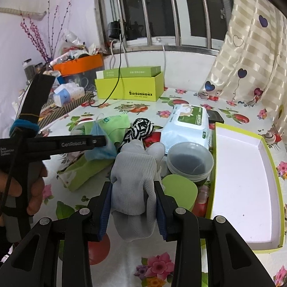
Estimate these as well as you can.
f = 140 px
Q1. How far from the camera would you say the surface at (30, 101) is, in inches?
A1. Close to 3.9 inches.

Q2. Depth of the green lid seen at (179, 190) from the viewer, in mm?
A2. Its depth is about 144 millimetres.

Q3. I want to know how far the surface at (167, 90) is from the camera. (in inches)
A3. It's roughly 23.6 inches from the lens.

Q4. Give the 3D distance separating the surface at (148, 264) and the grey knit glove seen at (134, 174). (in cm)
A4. About 13.0 centimetres, straight-line.

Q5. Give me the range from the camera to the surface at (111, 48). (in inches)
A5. I'd estimate 23.3 inches.

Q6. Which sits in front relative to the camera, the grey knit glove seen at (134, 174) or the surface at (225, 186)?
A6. It looks like the grey knit glove seen at (134, 174) is nearer.

